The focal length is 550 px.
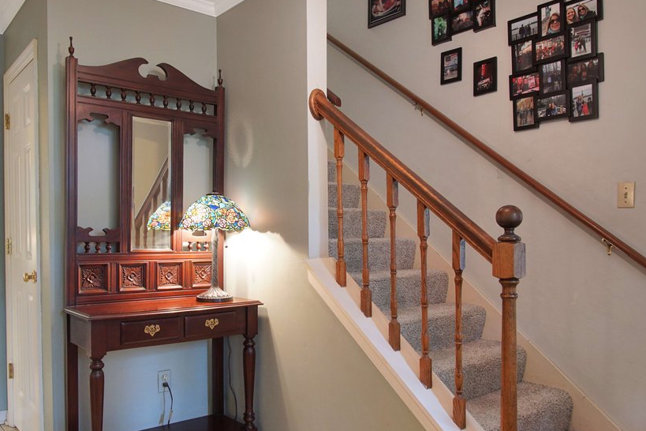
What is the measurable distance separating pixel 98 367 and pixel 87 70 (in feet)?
4.63

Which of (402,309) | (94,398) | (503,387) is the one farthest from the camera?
(402,309)

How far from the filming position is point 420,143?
11.1 feet

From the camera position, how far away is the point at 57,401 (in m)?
2.54

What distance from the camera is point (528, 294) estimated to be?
2.82 metres

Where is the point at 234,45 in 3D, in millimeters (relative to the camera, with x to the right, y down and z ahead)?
(-498, -945, 3067)

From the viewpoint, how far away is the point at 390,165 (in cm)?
221

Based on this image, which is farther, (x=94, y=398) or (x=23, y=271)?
(x=23, y=271)

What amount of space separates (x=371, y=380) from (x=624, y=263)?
4.16 ft

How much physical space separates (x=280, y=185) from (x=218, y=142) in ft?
1.93

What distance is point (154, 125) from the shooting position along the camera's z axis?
9.47 ft

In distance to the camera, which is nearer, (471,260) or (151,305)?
(151,305)

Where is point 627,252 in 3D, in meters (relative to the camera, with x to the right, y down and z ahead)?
(1.32, 0.17, 2.44)

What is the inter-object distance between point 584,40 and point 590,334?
1367mm

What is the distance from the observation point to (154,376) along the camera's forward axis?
112 inches

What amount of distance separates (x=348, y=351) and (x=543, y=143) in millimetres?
1454

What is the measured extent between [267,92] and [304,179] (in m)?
0.56

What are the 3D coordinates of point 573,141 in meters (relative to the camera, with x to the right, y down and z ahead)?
(1.19, -0.35, 2.69)

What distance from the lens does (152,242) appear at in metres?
2.85

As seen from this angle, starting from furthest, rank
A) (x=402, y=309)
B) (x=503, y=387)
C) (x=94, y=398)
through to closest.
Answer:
(x=402, y=309)
(x=94, y=398)
(x=503, y=387)

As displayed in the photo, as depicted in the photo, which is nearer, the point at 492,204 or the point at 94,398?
the point at 94,398

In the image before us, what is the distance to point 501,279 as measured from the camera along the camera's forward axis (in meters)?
1.82

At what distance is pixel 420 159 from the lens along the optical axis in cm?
338
